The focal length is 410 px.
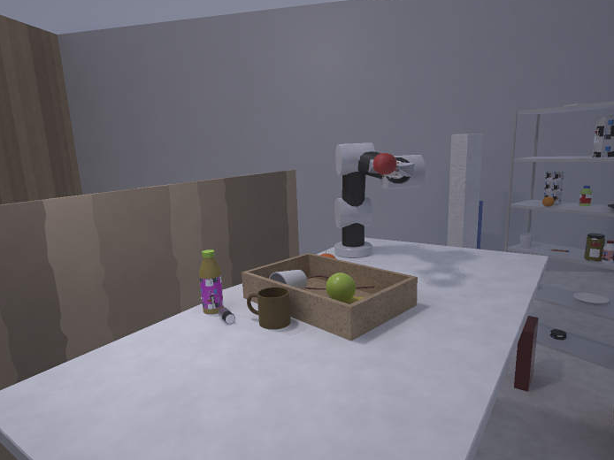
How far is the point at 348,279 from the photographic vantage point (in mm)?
961

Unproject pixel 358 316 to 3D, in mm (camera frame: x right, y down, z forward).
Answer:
(109, 183, 859)

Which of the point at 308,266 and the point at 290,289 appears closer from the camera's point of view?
the point at 290,289

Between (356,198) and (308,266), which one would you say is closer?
(308,266)

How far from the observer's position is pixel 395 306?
95.6 centimetres

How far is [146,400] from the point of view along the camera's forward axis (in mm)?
663

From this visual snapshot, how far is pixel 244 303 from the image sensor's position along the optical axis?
3.520 ft

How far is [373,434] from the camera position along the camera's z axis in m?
0.573

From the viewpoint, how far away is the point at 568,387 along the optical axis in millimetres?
2082

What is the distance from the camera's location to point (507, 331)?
87.6 cm

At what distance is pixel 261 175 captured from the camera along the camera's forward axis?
1747 mm

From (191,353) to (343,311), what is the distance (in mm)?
326

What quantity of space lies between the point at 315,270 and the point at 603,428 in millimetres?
1539

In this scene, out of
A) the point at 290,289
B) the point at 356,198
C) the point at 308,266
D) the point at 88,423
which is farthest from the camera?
the point at 356,198

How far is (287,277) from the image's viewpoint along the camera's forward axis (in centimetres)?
105.2

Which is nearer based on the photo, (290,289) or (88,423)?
(88,423)

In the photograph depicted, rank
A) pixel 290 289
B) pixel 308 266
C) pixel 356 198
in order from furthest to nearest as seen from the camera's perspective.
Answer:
pixel 356 198, pixel 308 266, pixel 290 289

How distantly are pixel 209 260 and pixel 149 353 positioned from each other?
264 mm

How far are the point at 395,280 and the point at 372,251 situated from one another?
18.53 inches

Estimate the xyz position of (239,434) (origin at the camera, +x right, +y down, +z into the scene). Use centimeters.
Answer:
(-9.8, 29.7, 57.7)

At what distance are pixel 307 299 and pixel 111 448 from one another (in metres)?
0.488

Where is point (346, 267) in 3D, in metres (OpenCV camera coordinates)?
(0.112, 0.108, 1.159)

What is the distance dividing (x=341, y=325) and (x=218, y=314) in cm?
31.1
